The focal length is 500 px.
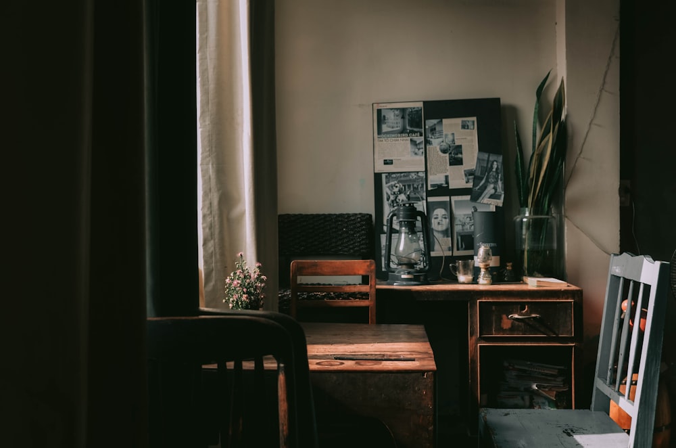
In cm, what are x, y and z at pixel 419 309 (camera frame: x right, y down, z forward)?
(47, 50, 289)

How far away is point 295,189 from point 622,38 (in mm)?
1998

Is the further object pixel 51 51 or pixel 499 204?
pixel 499 204

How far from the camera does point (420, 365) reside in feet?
4.62

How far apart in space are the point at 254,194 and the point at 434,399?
40.2 inches

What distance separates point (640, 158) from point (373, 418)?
230 centimetres

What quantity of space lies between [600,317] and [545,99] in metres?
1.24

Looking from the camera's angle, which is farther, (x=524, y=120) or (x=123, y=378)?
(x=524, y=120)

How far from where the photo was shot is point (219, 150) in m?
1.77

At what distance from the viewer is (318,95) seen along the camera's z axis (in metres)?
2.95

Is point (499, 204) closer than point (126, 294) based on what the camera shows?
No

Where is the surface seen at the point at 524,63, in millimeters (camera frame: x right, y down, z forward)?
(1069, -918, 2842)

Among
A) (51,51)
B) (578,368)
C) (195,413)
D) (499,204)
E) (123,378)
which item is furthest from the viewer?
(499,204)

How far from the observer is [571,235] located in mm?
2658

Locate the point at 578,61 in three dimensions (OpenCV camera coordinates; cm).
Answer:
(129, -87, 266)

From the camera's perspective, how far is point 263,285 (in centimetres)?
179

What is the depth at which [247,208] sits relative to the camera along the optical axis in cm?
191

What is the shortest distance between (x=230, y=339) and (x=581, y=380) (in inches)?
88.3

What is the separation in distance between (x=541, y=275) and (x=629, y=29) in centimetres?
144

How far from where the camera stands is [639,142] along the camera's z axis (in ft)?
8.99

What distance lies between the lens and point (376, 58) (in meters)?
2.92

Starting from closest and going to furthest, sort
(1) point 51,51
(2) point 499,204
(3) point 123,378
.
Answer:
(1) point 51,51
(3) point 123,378
(2) point 499,204

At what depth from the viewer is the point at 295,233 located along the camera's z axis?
9.37ft
